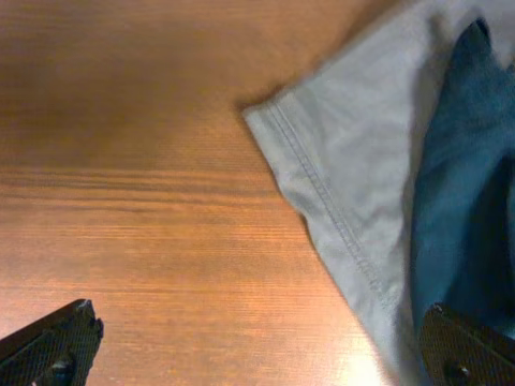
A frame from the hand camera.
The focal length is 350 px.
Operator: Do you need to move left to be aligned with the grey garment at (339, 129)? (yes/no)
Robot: no
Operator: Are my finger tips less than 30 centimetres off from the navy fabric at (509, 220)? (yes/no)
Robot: yes
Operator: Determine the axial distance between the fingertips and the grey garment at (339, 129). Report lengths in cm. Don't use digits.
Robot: twenty-two centimetres
